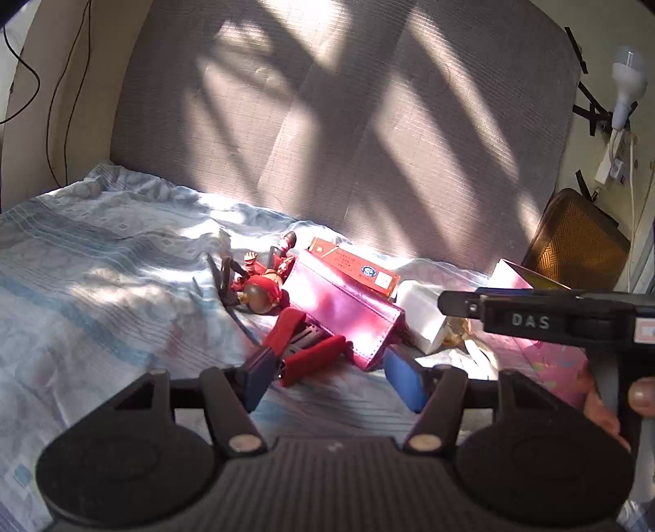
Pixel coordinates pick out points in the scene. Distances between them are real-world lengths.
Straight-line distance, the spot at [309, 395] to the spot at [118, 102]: 52 centimetres.
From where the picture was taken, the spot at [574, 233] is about 46 centimetres away.
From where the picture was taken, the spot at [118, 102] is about 34 centimetres away.
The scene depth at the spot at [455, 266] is 51 centimetres.
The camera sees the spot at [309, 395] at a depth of 17 centimetres.
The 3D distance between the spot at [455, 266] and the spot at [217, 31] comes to 55 centimetres.
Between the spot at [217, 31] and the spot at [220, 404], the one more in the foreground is the spot at [220, 404].
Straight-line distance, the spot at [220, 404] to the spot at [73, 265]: 22 centimetres.
